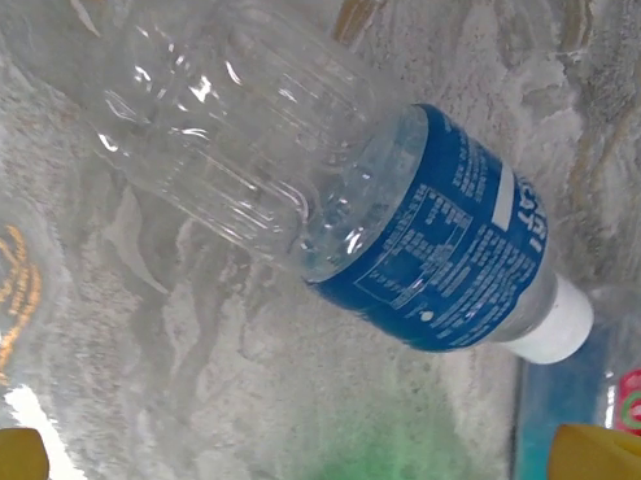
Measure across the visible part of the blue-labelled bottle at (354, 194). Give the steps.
Real span ≈ 17.8 cm
Opposite edges: (124, 28), (572, 351)
Span in the image = √((572 - 124)² + (351 - 28)²) = 552 px
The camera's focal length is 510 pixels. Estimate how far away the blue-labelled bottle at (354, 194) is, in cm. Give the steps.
Depth = focal length × real span / span in the image = 510 × 17.8 / 552 = 16.4 cm
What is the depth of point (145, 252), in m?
0.172
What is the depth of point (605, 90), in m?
0.205
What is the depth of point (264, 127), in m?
0.176
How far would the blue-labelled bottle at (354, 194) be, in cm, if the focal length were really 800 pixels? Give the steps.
Depth = focal length × real span / span in the image = 800 × 17.8 / 552 = 25.8 cm
